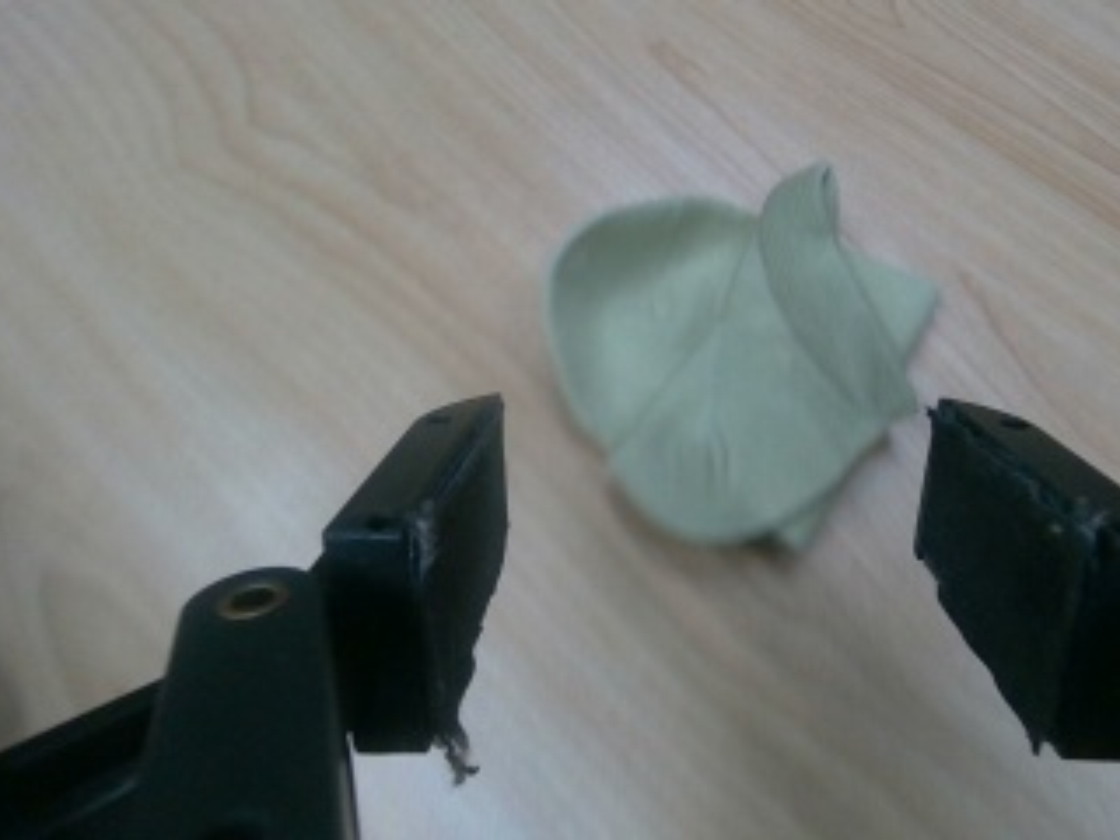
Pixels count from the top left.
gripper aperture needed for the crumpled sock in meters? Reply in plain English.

Roughly 0.080 m.

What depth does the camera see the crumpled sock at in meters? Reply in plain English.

The crumpled sock sits about 0.188 m away.

